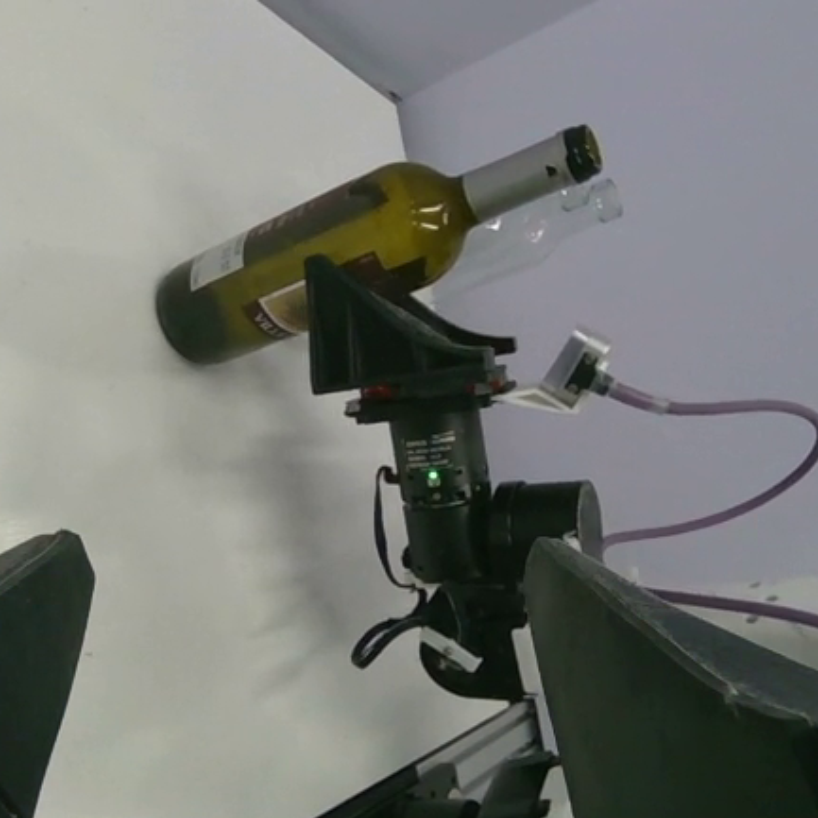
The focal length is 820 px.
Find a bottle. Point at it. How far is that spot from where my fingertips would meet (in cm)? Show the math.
Where the fingertips would meet: pixel (304, 554), depth ~ 14.9 cm
Bottle: pixel (388, 221), depth ~ 45.3 cm
Ahead = object depth - fingertip depth = 45.3 - 14.9 = 30.4 cm
Right of the fingertips ~ 3.7 cm
Down from the fingertips ~ -15.0 cm
Straight-line distance = sqrt(ahead**2 + right**2 + down**2) = sqrt(30.4**2 + 3.7**2 + (-15.0)**2) = 34.1 cm
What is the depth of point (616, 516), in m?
0.856
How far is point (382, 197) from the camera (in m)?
0.454
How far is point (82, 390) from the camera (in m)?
0.487
